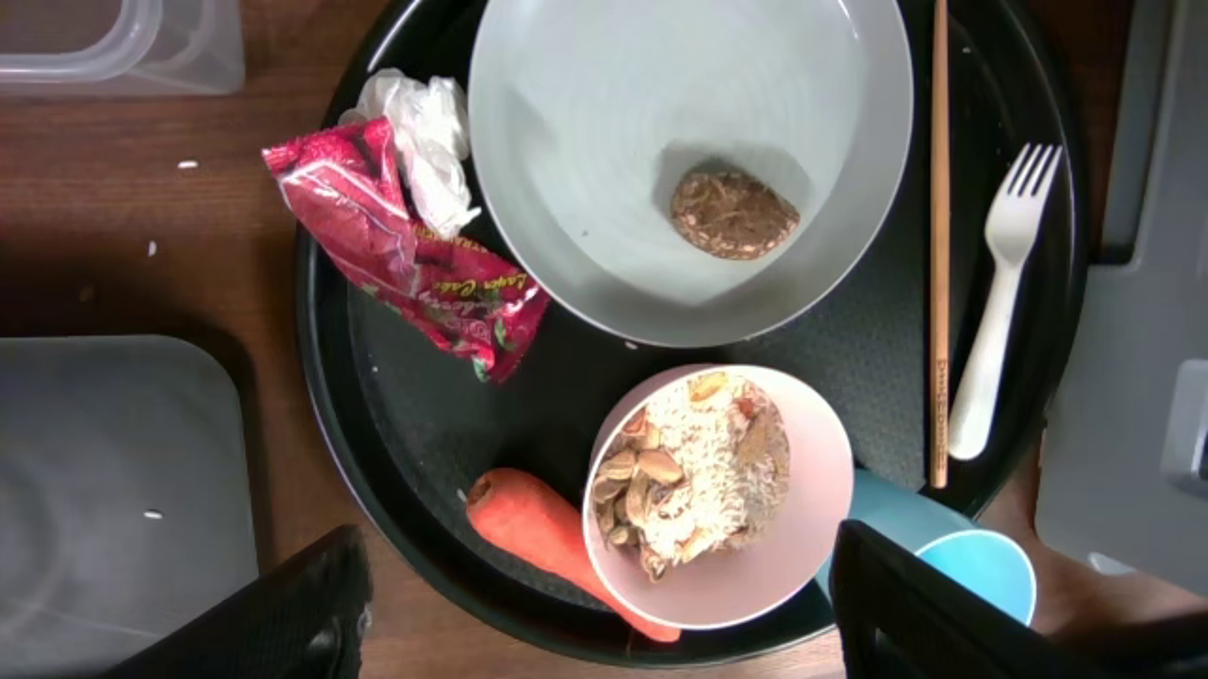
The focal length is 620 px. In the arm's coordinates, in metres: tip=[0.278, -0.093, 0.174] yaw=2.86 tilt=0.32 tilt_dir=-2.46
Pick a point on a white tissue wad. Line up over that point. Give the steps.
White tissue wad: pixel (421, 106)
Spot straight below the gripper: (528, 340)
Error right in the image ≈ -0.037 m
Error up in the image ≈ 0.089 m
Image right, in the arm's axes = (cos(yaw), sin(yaw)) = (cos(2.86), sin(2.86)) = (-0.961, 0.278)
Image up, in the arm's axes = (-sin(yaw), cos(yaw)) = (-0.278, -0.961)
Move = error right * image right + error up * image up = -0.037 * (-0.961, 0.278) + 0.089 * (-0.278, -0.961) = (0.011, -0.096) m
Goal = tip + move = (0.278, -0.093) + (0.011, -0.096) = (0.289, -0.189) m
Distance to move = sqrt(0.011^2 + (-0.096)^2) = 0.097 m
Lined up before moving (within 0.02 m)? 0.097 >= 0.02, so no
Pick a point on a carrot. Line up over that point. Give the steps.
Carrot: pixel (521, 517)
Spot straight below the gripper: (528, 340)
Error right in the image ≈ -0.004 m
Error up in the image ≈ -0.071 m
Image right, in the arm's axes = (cos(yaw), sin(yaw)) = (cos(2.86), sin(2.86)) = (-0.961, 0.278)
Image up, in the arm's axes = (-sin(yaw), cos(yaw)) = (-0.278, -0.961)
Move = error right * image right + error up * image up = -0.004 * (-0.961, 0.278) + (-0.071) * (-0.278, -0.961) = (0.024, 0.067) m
Goal = tip + move = (0.278, -0.093) + (0.024, 0.067) = (0.302, -0.026) m
Distance to move = sqrt(0.024^2 + 0.067^2) = 0.071 m
Lined up before moving (within 0.02 m)? 0.071 >= 0.02, so no
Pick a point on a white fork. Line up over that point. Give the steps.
White fork: pixel (1016, 210)
Spot straight below the gripper: (528, 340)
Error right in the image ≈ 0.237 m
Error up in the image ≈ 0.058 m
Image right, in the arm's axes = (cos(yaw), sin(yaw)) = (cos(2.86), sin(2.86)) = (-0.961, 0.278)
Image up, in the arm's axes = (-sin(yaw), cos(yaw)) = (-0.278, -0.961)
Move = error right * image right + error up * image up = 0.237 * (-0.961, 0.278) + 0.058 * (-0.278, -0.961) = (-0.244, 0.010) m
Goal = tip + move = (0.278, -0.093) + (-0.244, 0.010) = (0.034, -0.083) m
Distance to move = sqrt((-0.244)^2 + 0.010^2) = 0.244 m
Lined up before moving (within 0.02 m)? 0.244 >= 0.02, so no
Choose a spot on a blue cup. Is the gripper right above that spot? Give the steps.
Blue cup: pixel (971, 553)
Spot straight below the gripper: (528, 340)
Error right in the image ≈ 0.192 m
Error up in the image ≈ -0.093 m
Image right, in the arm's axes = (cos(yaw), sin(yaw)) = (cos(2.86), sin(2.86)) = (-0.961, 0.278)
Image up, in the arm's axes = (-sin(yaw), cos(yaw)) = (-0.278, -0.961)
Move = error right * image right + error up * image up = 0.192 * (-0.961, 0.278) + (-0.093) * (-0.278, -0.961) = (-0.159, 0.143) m
Goal = tip + move = (0.278, -0.093) + (-0.159, 0.143) = (0.119, 0.050) m
Distance to move = sqrt((-0.159)^2 + 0.143^2) = 0.214 m
Lined up (within 0.02 m)? 0.214 >= 0.02, so no
